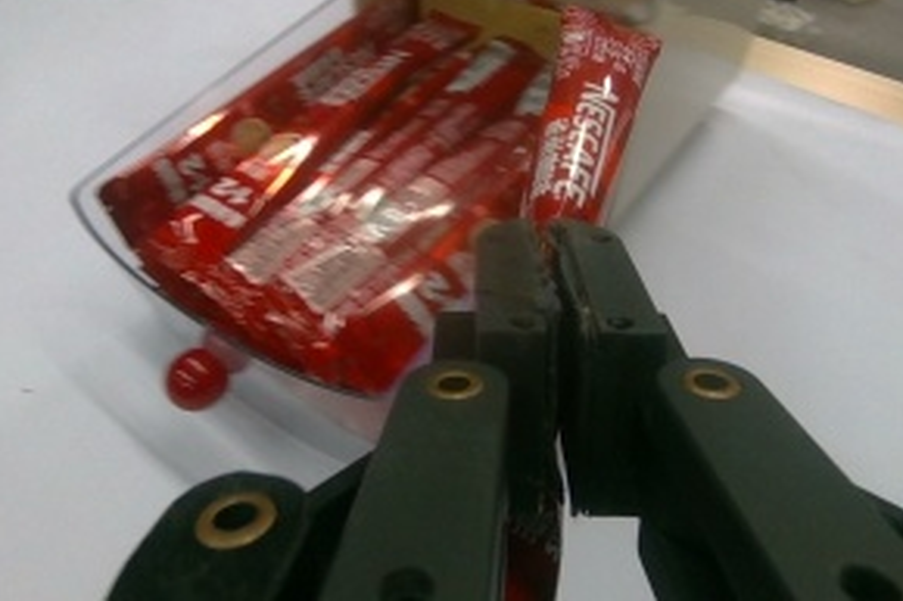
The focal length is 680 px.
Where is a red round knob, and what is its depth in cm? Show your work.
Pixel: (197, 375)
Edges: (175, 359), (217, 401)
Span in the image = √((217 − 175)² + (401 − 359)²) = 59 px
Actual span ≈ 1.6 cm
Depth = focal length × actual span ÷ span in the image = 680 × 1.6 ÷ 59 = 18.4 cm
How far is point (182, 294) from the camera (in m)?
0.19
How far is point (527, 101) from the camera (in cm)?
23.7
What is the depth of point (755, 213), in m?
0.30
